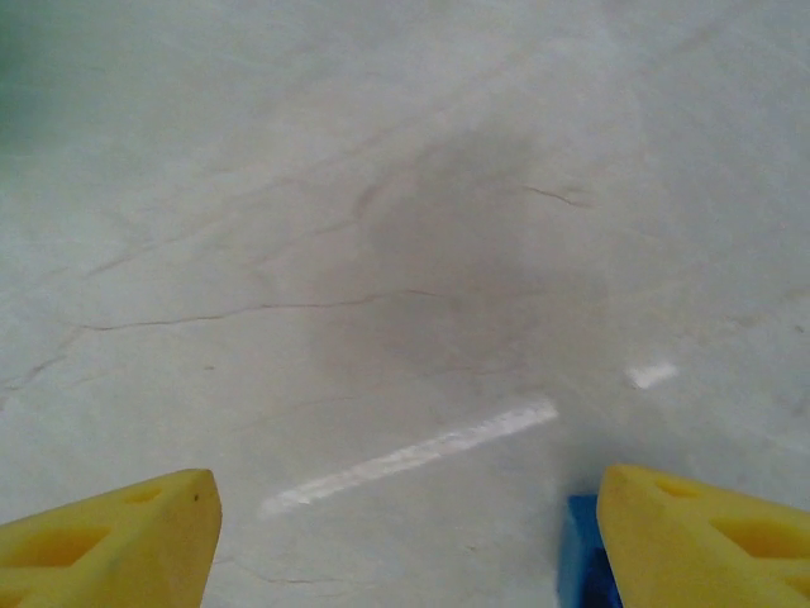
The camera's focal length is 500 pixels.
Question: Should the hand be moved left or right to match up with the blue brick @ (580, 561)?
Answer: I'm going with right.

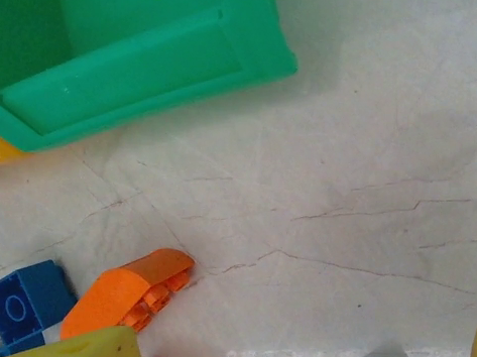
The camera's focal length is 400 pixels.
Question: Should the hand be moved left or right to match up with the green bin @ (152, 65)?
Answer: I'm going with left.

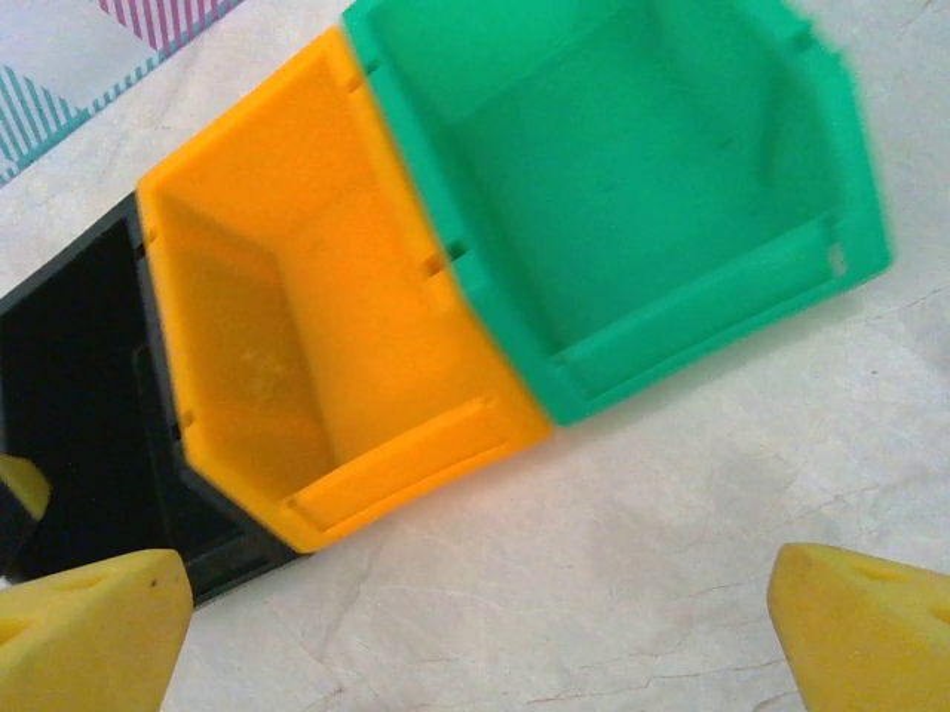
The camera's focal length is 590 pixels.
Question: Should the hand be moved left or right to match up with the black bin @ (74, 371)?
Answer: I'm going with left.

